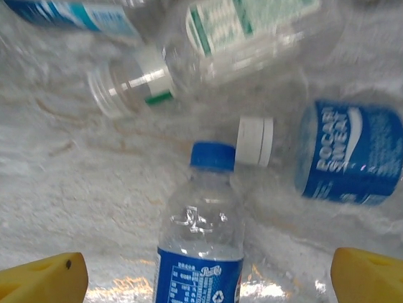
**What distance is there between pixel 291,99 and the white-capped Pocari Sweat bottle at 349,154?
1: 81 mm
2: 139 mm**
1: 81 mm

**Camera distance of the blue-capped bottle at 199,258?
1: 158 mm
2: 489 mm
3: 90 mm
4: 278 mm**
1: 158 mm

**What depth does the camera see the white-capped Pocari Sweat bottle at 349,154 at?
1: 42 mm
2: 78 mm
3: 23 mm
4: 145 mm**
4: 145 mm

